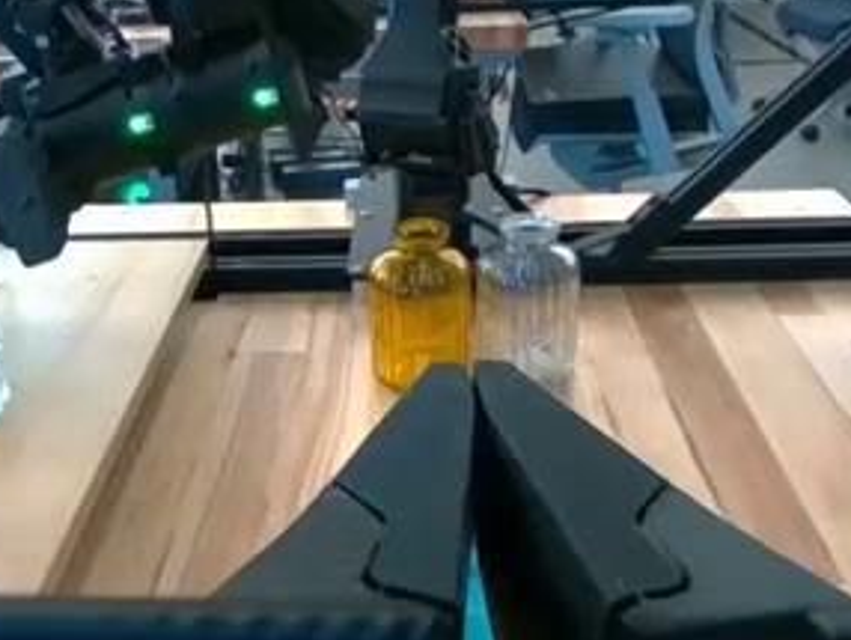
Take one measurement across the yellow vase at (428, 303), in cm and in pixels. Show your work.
Actual size ~ 5.8 cm
Edges: (370, 303), (468, 303)
Apparent size = 468 - 370 = 98 px
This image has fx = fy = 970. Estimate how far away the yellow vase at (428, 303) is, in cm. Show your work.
Distance = focal length * actual size / apparent size = 970 * 5.8 / 98 = 57.4 cm
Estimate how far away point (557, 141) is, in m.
2.157
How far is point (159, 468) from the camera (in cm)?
52.1
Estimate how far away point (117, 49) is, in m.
0.434
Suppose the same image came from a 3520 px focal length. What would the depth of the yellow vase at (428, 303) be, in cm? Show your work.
Distance = focal length * actual size / apparent size = 3520 * 5.8 / 98 = 208.3 cm
